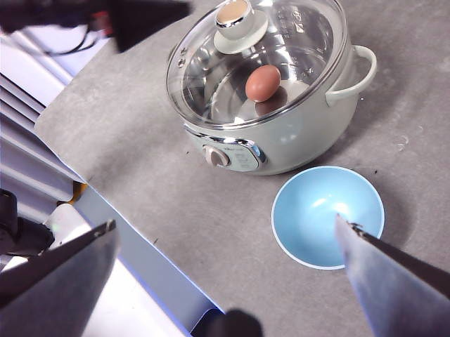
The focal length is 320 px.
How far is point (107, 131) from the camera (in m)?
0.667
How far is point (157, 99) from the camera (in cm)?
65.6
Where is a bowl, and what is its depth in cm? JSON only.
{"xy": [322, 192], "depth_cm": 39.7}
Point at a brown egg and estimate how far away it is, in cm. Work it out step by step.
Pixel: (263, 82)
Opposite edges: (253, 101), (271, 65)
Size in pixels = sqrt((271 - 253)^2 + (101 - 65)^2) = 40 px
True size ≈ 5.6 cm
Depth = focal length * true size / size in pixels = 320 * 5.6 / 40 = 44.8 cm
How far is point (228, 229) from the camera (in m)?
0.450
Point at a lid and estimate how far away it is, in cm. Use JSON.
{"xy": [302, 41], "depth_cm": 45.3}
